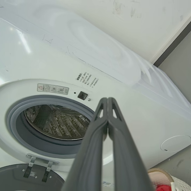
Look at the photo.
Prompt: How long would a straight line from the open door at column 14, row 178 to the point at column 69, row 36 be? Reply in plain English.
Response: Straight-line distance, the open door at column 14, row 178 to the point at column 69, row 36: 558mm.

Prompt: Need depth of the point at column 150, row 94 from the camera. Use a full sentence.
Response: Relative to the camera, the point at column 150, row 94 sits at a depth of 368mm.

Prompt: The point at column 36, row 74 and the open door at column 14, row 178: which of them is farther from the lens? Use a full sentence.
Response: Between the point at column 36, row 74 and the open door at column 14, row 178, the object deeper in the scene is the open door at column 14, row 178.

Prompt: Which is the more faraway one, the point at column 113, row 26 or the point at column 77, row 88? Use a full sentence.
Response: Ranking the point at column 113, row 26 and the point at column 77, row 88 by depth, the farther comes out as the point at column 113, row 26.

Prompt: Is the separation between the point at column 187, row 106 and the camera under 320mm? Write 1 for yes and 0 for no.
Response: 0

Prompt: Compare the point at column 69, row 36 with the point at column 55, row 138: which one is closer to the camera? Use a full sentence.
Response: From the camera's viewpoint, the closer of the point at column 69, row 36 and the point at column 55, row 138 is the point at column 69, row 36.

Prompt: Please compute the straight-line distance between the point at column 55, row 138 and the point at column 113, row 26. Use a full sentence.
Response: distance from the point at column 55, row 138 to the point at column 113, row 26 is roughly 718mm

Prompt: how far between the point at column 77, row 88 and the point at column 36, row 74
Use a full sentence.
Response: The distance separating the point at column 77, row 88 and the point at column 36, row 74 is roughly 103mm.

